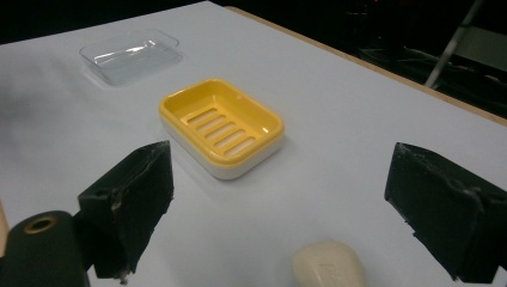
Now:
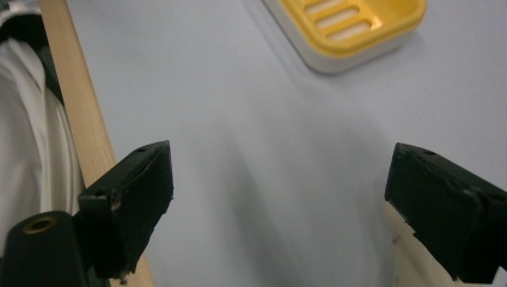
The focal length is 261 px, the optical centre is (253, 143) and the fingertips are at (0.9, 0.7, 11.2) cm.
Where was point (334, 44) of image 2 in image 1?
[231, 157]
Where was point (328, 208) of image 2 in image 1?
out of view
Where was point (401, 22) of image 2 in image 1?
[273, 132]
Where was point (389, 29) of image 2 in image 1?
[266, 138]
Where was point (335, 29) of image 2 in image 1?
[230, 147]
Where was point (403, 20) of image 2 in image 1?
[274, 131]
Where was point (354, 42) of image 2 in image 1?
[244, 151]
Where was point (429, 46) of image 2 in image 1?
[299, 145]
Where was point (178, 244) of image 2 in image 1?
out of view
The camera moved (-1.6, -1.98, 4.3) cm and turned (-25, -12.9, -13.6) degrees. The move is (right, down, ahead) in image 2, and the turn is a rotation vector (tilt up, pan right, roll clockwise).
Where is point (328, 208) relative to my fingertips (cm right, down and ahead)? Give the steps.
In image 1: out of view, so can't triangulate
Depth ≈ 17.3 cm
Right of the camera = (x - centre x) * depth / focal length = (328 - 253) * 17.3 / 261 = 5.0 cm
Down from the camera = (y - centre y) * depth / focal length = (208 - 143) * 17.3 / 261 = 4.3 cm
Offset = (right, down, depth) - fingertips = (5.0, 4.3, 17.3) - (0.9, 0.7, 11.2) = (4.1, 3.6, 6.1) cm
Between the fingers? no
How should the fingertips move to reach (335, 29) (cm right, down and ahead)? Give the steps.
In image 1: (230, 147)
Lens distortion: small
Without the rotation = (230, 147) rotated by (25, 12.9, 13.6) degrees = (305, 28)
Shift in x = 305 - 335 = -30 px
Pixels from centre = 305 - 253 = 52 px
Depth = (focal length * move right - pixels from centre * move ahead) / shift = (261 * (-1.6) - 52 * 4.3) / (-30) = (-417.6 - 223.6) / (-30) = -641.2 / (-30) = 21.4 cm
Right of the camera = (x - centre x) * depth / focal length = (335 - 253) * 21.4 / 261 = 6.7 cm
Down from the camera = (y - centre y) * depth / focal length = (29 - 143) * 21.4 / 261 = -9.3 cm
Offset = (right, down, depth) - fingertips = (6.7, -9.3, 21.4) - (0.9, 0.7, 11.2) = (5.8, -10.0, 10.2) cm
Between the fingers? no
